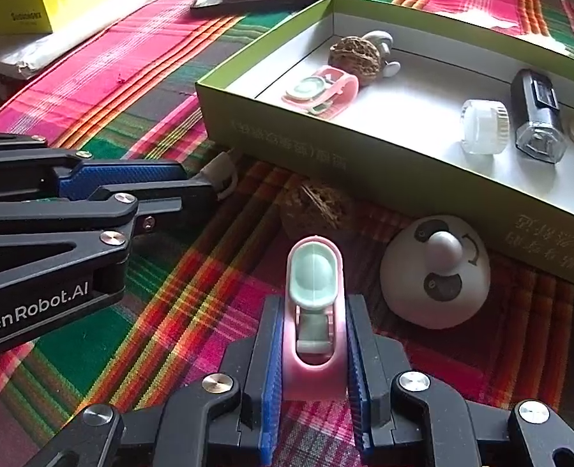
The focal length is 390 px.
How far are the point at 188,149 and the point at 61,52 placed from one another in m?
0.296

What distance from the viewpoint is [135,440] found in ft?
0.218

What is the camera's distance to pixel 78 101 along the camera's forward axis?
0.251 m

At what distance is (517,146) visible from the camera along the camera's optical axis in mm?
176

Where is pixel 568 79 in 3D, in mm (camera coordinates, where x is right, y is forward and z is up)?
(179, 190, 96)

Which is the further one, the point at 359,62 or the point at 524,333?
the point at 359,62

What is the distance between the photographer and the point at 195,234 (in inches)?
6.64

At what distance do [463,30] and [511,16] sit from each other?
0.551 feet

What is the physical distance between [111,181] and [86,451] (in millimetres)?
111

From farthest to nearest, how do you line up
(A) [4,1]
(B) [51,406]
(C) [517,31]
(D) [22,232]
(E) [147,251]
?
(A) [4,1], (C) [517,31], (E) [147,251], (B) [51,406], (D) [22,232]

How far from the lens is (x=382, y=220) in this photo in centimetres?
16.4

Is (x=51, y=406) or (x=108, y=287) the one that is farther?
(x=51, y=406)

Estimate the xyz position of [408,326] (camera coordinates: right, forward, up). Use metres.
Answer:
(0.043, 0.135, -0.034)

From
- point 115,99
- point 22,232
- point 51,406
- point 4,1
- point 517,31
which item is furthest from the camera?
point 4,1

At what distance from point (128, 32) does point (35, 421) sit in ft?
1.116

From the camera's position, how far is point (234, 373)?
86 millimetres

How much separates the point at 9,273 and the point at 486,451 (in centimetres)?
10.5

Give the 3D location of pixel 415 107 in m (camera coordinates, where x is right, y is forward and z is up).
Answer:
(0.073, 0.207, 0.071)

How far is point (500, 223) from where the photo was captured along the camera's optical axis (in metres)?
0.134

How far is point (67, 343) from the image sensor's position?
0.140 meters

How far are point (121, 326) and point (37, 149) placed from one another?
0.078 metres

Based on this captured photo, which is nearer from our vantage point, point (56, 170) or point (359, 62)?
point (56, 170)

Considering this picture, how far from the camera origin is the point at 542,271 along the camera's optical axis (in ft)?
0.459
